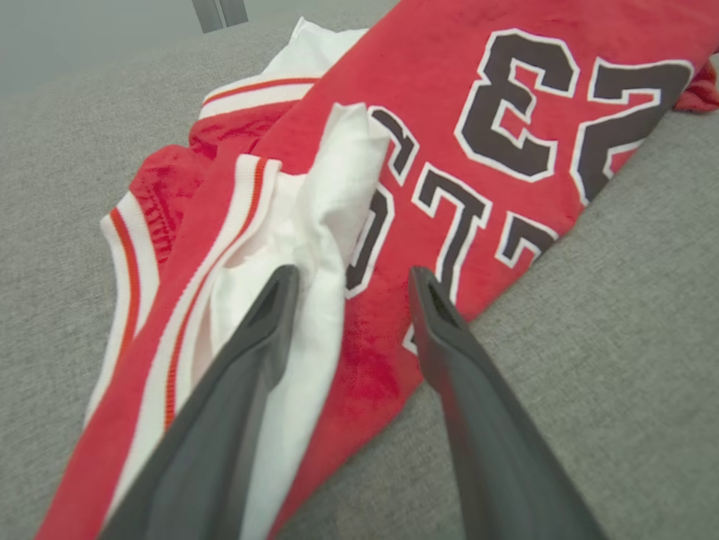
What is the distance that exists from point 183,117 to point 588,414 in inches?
9.09

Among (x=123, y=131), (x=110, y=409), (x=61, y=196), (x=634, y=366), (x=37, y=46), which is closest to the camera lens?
(x=110, y=409)

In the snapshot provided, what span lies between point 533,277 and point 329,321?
0.08 metres

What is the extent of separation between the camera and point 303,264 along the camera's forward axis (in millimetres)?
108

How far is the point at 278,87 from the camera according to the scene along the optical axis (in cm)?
16.6

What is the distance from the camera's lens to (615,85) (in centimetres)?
15.7

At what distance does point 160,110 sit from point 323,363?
0.20 meters

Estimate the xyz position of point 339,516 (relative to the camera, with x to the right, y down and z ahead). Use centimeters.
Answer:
(-0.5, 6.5, 9.7)

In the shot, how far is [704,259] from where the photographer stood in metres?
0.14

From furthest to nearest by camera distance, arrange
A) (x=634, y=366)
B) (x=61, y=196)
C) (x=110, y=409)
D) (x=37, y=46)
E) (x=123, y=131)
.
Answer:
1. (x=37, y=46)
2. (x=123, y=131)
3. (x=61, y=196)
4. (x=634, y=366)
5. (x=110, y=409)

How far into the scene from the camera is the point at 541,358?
0.12 m

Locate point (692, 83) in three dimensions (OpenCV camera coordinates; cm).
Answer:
(16.6, -9.3, 17.9)

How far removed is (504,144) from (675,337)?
3.45 inches

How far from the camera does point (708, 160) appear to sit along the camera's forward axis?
0.16 meters

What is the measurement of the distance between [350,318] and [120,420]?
0.07 metres

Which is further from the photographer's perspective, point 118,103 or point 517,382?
point 118,103

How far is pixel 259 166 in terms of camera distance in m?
0.13

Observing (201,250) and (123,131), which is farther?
(123,131)

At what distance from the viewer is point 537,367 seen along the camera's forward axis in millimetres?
117

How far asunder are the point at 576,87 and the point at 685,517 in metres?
0.16

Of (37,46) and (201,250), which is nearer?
(201,250)

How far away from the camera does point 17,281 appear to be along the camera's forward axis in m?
0.14

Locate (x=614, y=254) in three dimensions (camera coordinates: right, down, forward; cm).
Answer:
(9.4, -0.6, 13.7)
